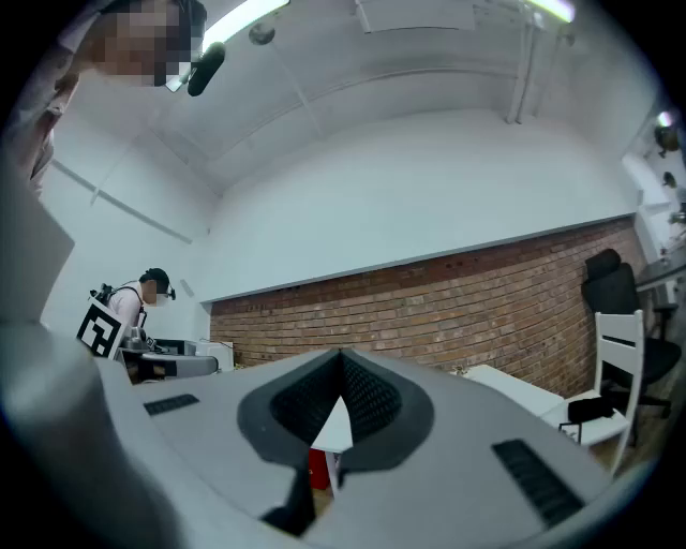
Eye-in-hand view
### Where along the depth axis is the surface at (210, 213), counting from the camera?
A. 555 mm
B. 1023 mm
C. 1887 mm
C.

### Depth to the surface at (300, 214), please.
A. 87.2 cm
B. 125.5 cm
B.

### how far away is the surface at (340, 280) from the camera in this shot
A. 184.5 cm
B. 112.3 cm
B.

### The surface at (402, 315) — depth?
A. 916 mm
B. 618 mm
A.

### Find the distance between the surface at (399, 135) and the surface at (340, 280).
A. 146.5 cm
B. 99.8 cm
A.

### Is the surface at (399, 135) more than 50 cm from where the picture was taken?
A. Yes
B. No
A.

